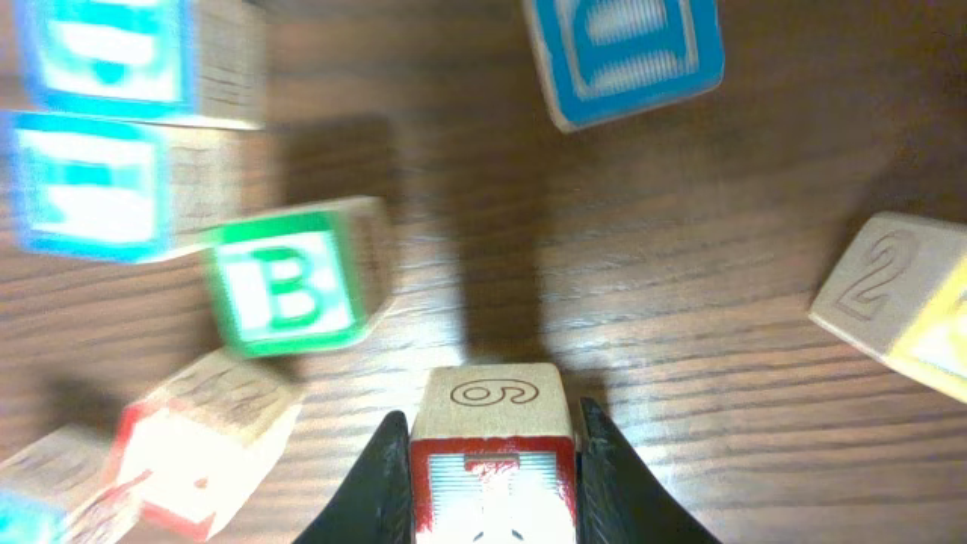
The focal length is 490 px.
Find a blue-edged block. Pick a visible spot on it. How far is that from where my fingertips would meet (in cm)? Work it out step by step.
Where the fingertips would meet: pixel (477, 449), depth ≈ 9.5 cm
Blue-edged block: pixel (123, 183), depth ≈ 10.4 cm
Ahead = object depth − fingertip depth = 10.4 − 9.5 = 0.9 cm
Right of the fingertips ≈ -7.6 cm
Down from the fingertips ≈ -5.3 cm
Distance = √(ahead² + right² + down²) = √(0.9² + (-7.6)² + (-5.3)²) = 9.3 cm
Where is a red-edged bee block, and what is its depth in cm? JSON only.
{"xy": [203, 435], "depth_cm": 11.8}
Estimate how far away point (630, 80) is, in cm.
8.9
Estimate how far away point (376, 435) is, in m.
0.08
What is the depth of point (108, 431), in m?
0.16
